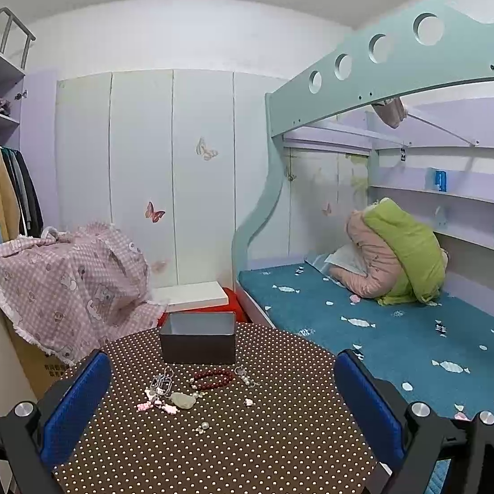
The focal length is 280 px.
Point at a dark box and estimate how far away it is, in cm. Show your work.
Location: (191, 337)
Edges: (160, 338), (235, 338)
Span in the image = 235 - 160 = 75 px
True span ≈ 14.2 cm
Distance from the camera = focal length · true span / span in the image = 280 · 14.2 / 75 = 53.0 cm
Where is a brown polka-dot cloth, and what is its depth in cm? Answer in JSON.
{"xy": [275, 474], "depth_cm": 27.2}
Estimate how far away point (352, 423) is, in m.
0.34
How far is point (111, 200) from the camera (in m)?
1.58
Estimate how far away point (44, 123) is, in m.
1.25
